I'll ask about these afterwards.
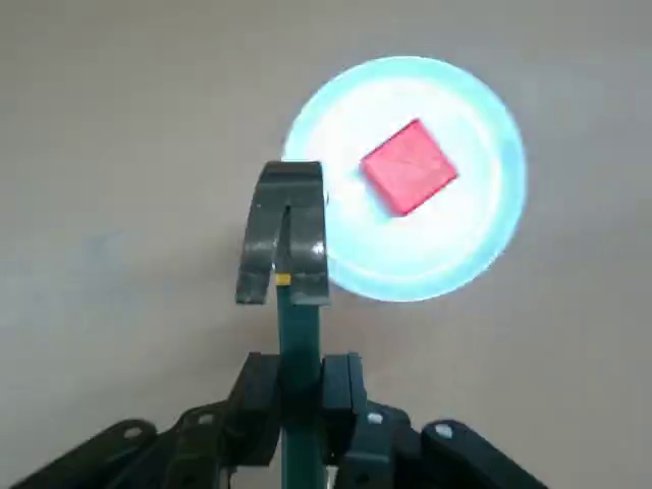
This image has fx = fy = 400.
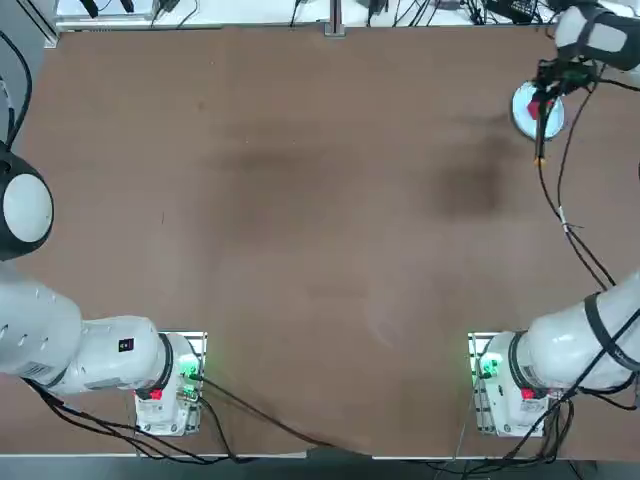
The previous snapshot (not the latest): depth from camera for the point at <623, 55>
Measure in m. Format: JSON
{"estimate_m": 0.309}
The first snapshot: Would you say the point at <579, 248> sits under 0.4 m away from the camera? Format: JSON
{"estimate": true}
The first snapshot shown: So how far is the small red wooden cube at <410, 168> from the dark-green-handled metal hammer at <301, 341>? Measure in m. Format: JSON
{"estimate_m": 0.181}
